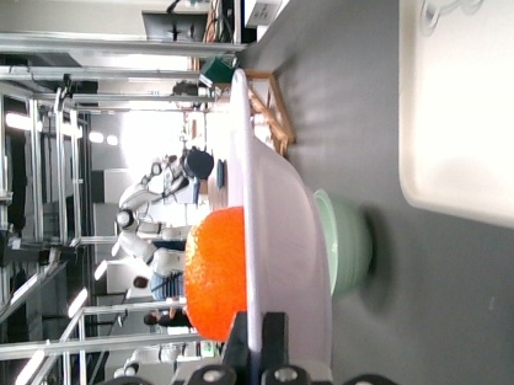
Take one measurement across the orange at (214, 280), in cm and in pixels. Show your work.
True size ≈ 5.8 cm
Edges: (213, 212), (216, 340)
Size in pixels = √((216 − 213)² + (340 − 212)²) = 128 px
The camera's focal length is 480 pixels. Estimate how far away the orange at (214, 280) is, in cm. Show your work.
Distance = focal length × true size ÷ size in pixels = 480 × 5.8 ÷ 128 = 21.8 cm
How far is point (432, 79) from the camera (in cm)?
42.6
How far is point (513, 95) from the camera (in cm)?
31.9
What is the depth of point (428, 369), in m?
0.438
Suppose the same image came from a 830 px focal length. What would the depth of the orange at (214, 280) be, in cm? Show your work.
Distance = focal length × true size ÷ size in pixels = 830 × 5.8 ÷ 128 = 37.6 cm
